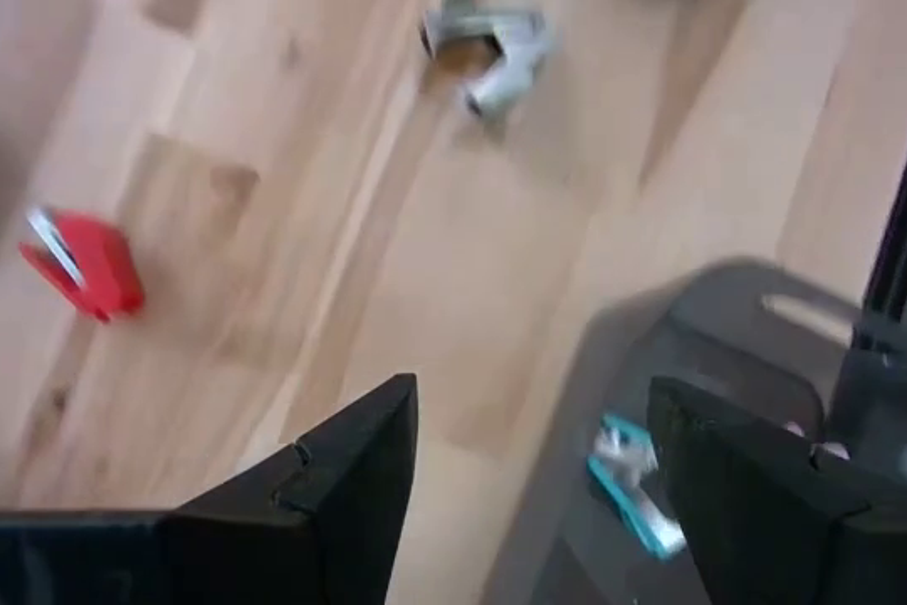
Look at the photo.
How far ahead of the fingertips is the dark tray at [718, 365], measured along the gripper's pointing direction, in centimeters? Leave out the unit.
13.7
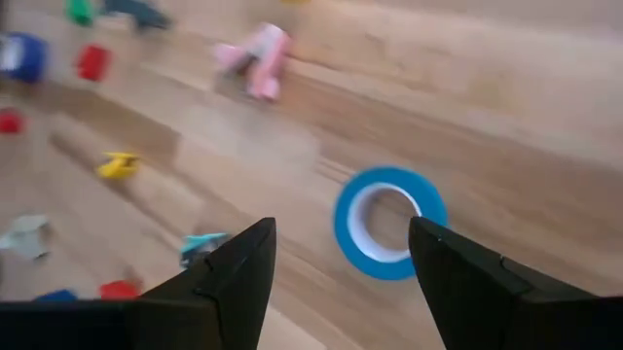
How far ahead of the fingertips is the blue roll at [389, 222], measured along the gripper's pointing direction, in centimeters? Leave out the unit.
7.5
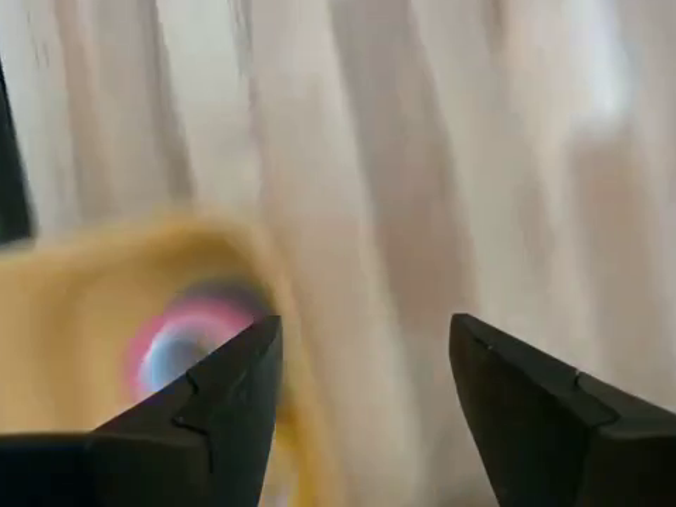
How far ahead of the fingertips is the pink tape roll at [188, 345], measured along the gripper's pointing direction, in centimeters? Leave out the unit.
6.9
